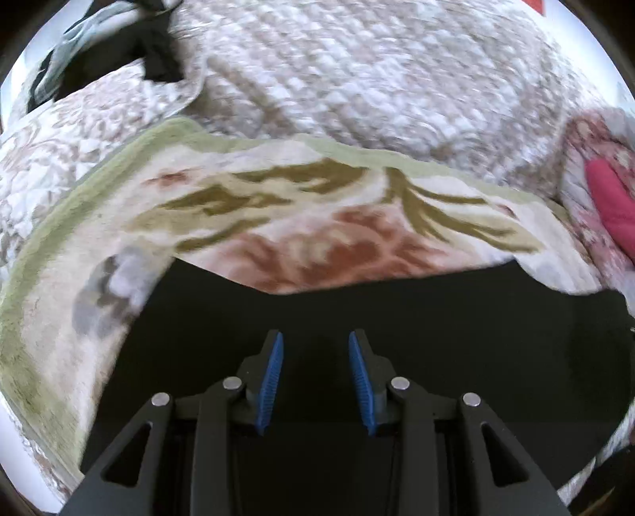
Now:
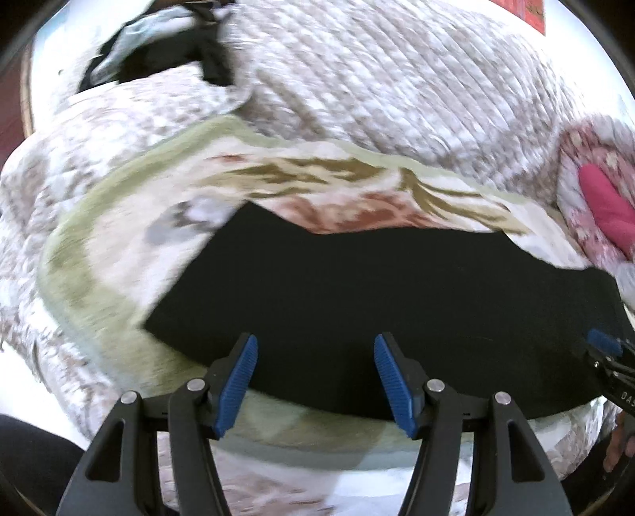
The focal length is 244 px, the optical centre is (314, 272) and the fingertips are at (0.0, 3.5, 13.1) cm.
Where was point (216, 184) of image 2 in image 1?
[146, 227]
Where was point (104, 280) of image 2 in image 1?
[45, 377]
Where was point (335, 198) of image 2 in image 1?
[300, 224]
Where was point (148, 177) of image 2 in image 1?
[76, 224]
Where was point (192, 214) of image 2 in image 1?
[114, 285]
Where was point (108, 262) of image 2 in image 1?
[45, 352]
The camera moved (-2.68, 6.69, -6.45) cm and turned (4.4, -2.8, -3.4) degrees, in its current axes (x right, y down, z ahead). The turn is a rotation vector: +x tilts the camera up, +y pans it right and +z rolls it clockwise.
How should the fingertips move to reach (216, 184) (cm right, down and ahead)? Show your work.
Match in image 1: (146, 227)
Lens distortion: large, but it has little effect on this depth
With the camera's turn undone = (146, 227) rotated by (-4.4, 2.8, 3.4) degrees = (167, 238)
Shift in y = 238 - 184 = 54 px
Pixels from centre = 238 - 272 = -34 px
Depth = (focal length * move down - pixels from centre * move ahead) / shift = (244 * 6.69 - (-34) * (-6.45)) / 54 = (1632.36 - 219.3) / 54 = 1413.06 / 54 = 26.2 cm
Right of the camera ~ -11.7 cm
Down from the camera ~ -10.5 cm
Offset = (right, down, depth) - fingertips = (-11.7, -10.5, 26.2) - (0.0, 3.5, 13.1) = (-11.7, -14.0, 13.1) cm
Between the fingers? no
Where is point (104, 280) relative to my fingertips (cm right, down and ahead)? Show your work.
Match in image 1: (45, 377)
Lens distortion: too large to triangulate
Depth ~ 14.8 cm
Right of the camera ~ -17.5 cm
Down from the camera ~ 0.6 cm
Offset = (right, down, depth) - fingertips = (-17.5, 0.6, 14.8) - (0.0, 3.5, 13.1) = (-17.5, -2.9, 1.7) cm
Between the fingers? no
